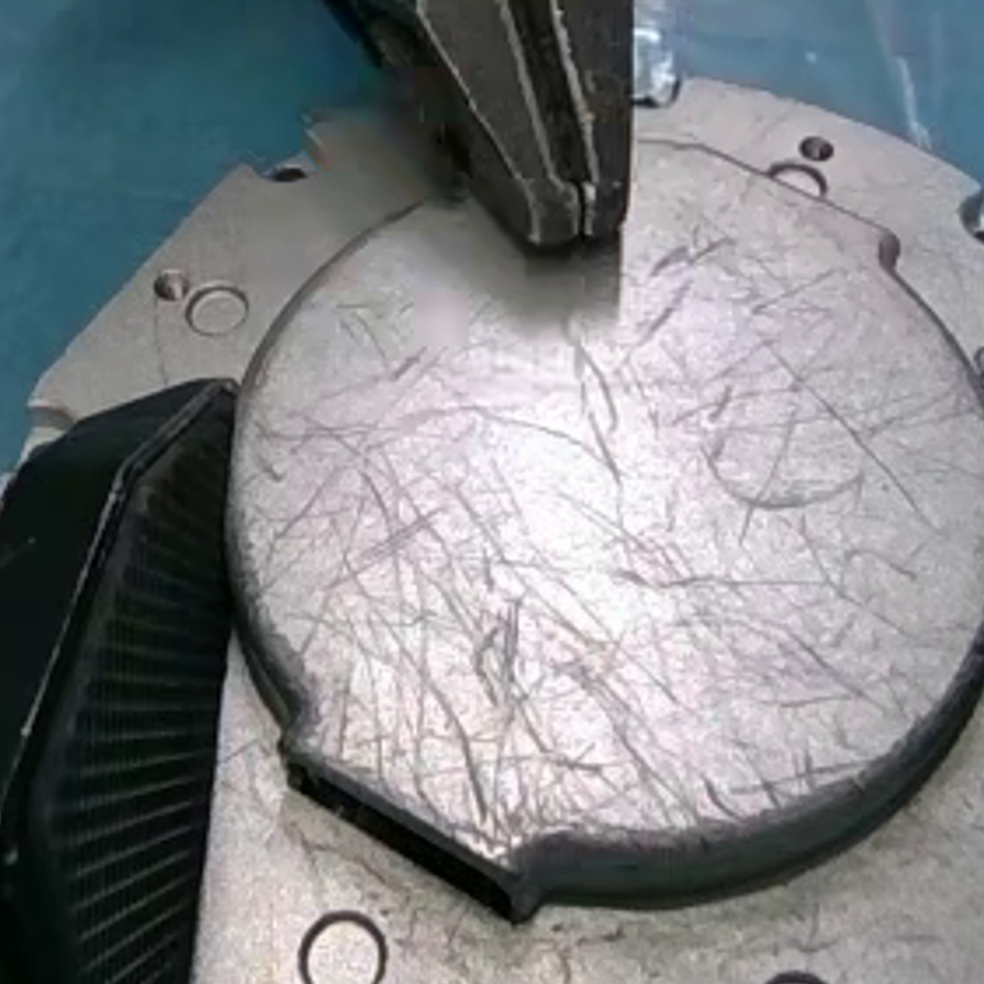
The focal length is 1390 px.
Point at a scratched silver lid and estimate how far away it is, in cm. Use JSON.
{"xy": [628, 544], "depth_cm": 8.7}
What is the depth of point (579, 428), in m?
0.093
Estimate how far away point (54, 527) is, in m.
0.076
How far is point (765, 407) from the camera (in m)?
0.093
